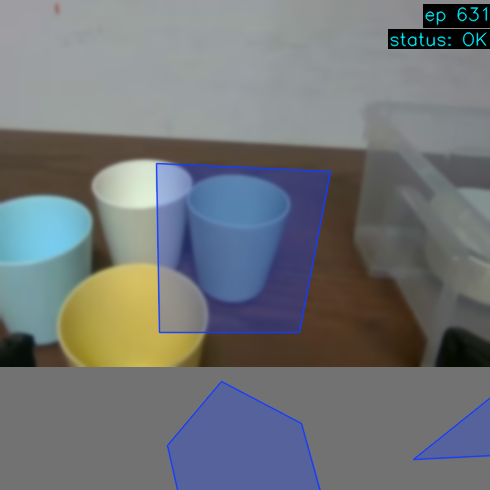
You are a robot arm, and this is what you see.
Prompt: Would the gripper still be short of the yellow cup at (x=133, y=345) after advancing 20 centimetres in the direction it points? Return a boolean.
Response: false

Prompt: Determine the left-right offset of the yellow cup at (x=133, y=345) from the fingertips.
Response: left: 6.0 centimetres

